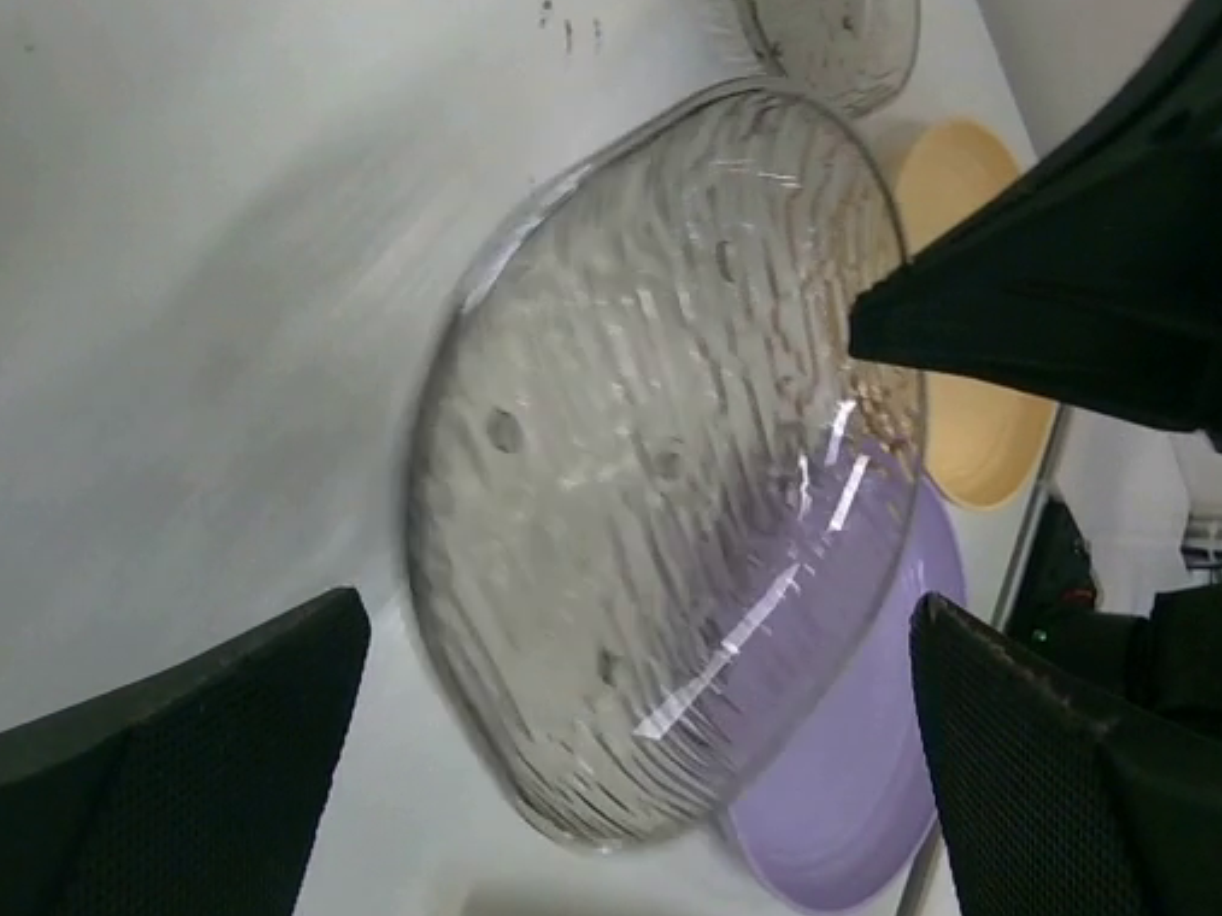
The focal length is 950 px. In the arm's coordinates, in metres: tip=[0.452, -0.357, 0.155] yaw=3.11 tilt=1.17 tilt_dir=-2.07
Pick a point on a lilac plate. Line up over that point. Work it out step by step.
Lilac plate: pixel (839, 815)
Where the gripper would land: (269, 591)
Gap right in the picture ≈ 0.257 m
Gap up in the picture ≈ -0.100 m
Picture right, in the arm's axes = (cos(yaw), sin(yaw)) = (cos(3.11), sin(3.11)) = (-1.000, 0.032)
Picture up, in the arm's axes = (-sin(yaw), cos(yaw)) = (-0.032, -1.000)
Move = gap right × picture right + gap up × picture up = 0.257 × (-1.000, 0.032) + (-0.100) × (-0.032, -1.000) = (-0.254, 0.108) m
New position = tip + move = (0.452, -0.357) + (-0.254, 0.108) = (0.198, -0.249) m
Distance to move = √((-0.254)² + 0.108²) = 0.276 m
Lined up before moving (within 0.02 m)? 0.276 ≥ 0.02, so no
